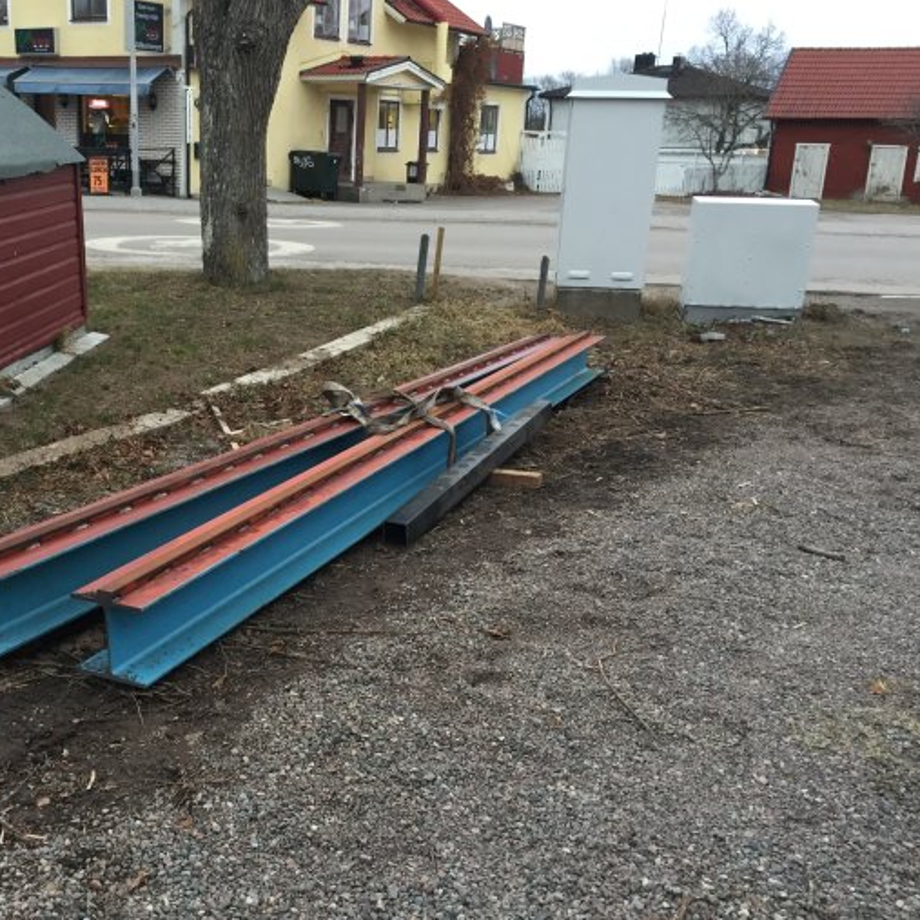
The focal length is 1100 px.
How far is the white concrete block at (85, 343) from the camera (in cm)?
910.9
